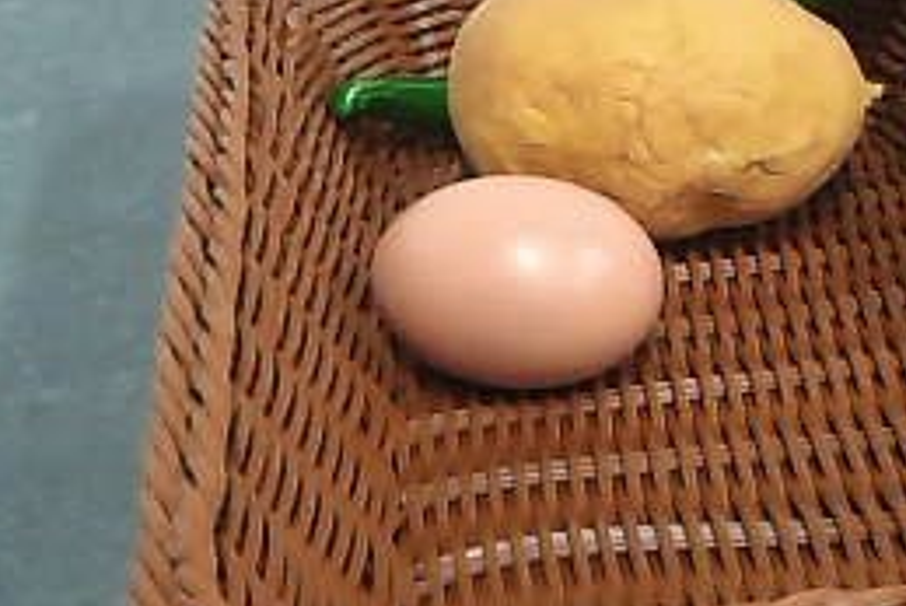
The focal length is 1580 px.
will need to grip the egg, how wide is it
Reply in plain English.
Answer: The width across the egg works out to 0.058 m.
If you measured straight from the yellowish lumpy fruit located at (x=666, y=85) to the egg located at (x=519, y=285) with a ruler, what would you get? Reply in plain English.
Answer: distance from the yellowish lumpy fruit located at (x=666, y=85) to the egg located at (x=519, y=285) is roughly 0.060 m
